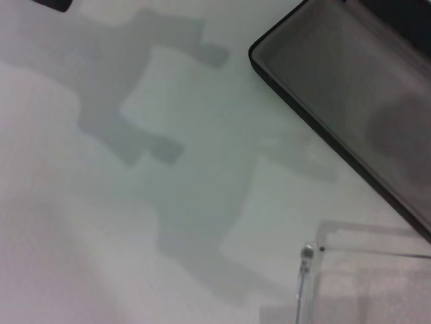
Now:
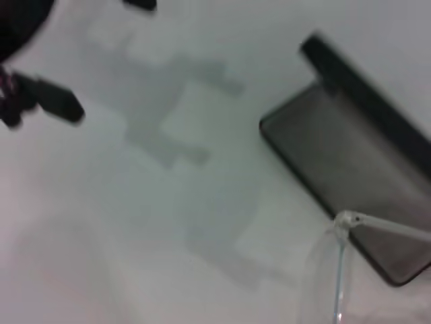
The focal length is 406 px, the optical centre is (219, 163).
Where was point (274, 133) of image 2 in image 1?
[269, 62]
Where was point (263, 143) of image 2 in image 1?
[257, 77]
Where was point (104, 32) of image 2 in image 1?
out of view
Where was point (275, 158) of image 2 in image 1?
[274, 95]
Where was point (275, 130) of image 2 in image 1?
[270, 58]
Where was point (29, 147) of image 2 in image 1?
out of view
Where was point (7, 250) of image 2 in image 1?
out of view
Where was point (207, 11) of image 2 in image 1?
out of view
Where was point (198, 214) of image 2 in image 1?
[185, 177]
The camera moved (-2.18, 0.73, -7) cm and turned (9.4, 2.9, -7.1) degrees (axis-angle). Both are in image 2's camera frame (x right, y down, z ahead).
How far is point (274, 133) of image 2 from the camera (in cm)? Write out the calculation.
Match in image 1: (269, 62)
Lens distortion: small
Without the rotation = (269, 62) rotated by (-9.4, -2.9, 7.1) degrees = (255, 136)
Disparity in x = 255 - 274 = -19 px
Pixels from centre = 255 - 219 = 36 px
Depth = (focal length * move right - pixels from centre * move ahead) / disparity = (406 * (-2.18) - 36 * (-7)) / (-19) = (-885.08 - (-252)) / (-19) = -633.08 / (-19) = 33.3 cm
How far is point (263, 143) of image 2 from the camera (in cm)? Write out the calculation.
Match in image 1: (257, 77)
Lens distortion: small
Without the rotation = (257, 77) rotated by (-9.4, -2.9, 7.1) degrees = (242, 149)
Disparity in x = 242 - 263 = -21 px
Pixels from centre = 242 - 219 = 23 px
Depth = (focal length * move right - pixels from centre * move ahead) / disparity = (406 * (-2.18) - 23 * (-7)) / (-21) = (-885.08 - (-161)) / (-21) = -724.08 / (-21) = 34.5 cm
